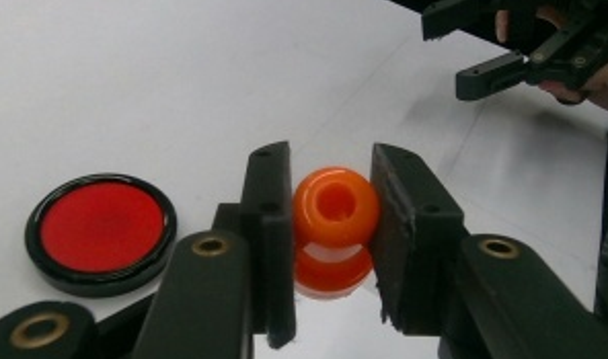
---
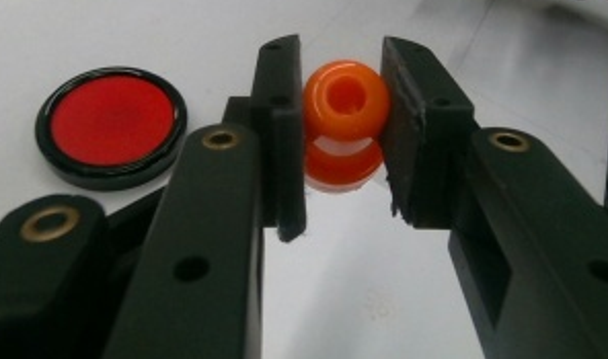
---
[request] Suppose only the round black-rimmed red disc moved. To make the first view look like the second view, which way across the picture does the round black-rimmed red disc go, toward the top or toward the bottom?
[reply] Toward the top.
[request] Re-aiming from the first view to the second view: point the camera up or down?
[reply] Down.
